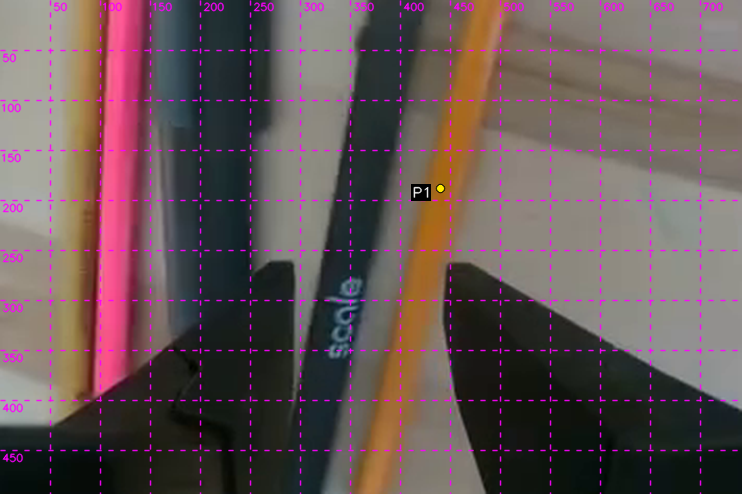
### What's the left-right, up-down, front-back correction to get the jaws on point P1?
right: 0.6 in, up: 0.3 in, forward: 1.0 in

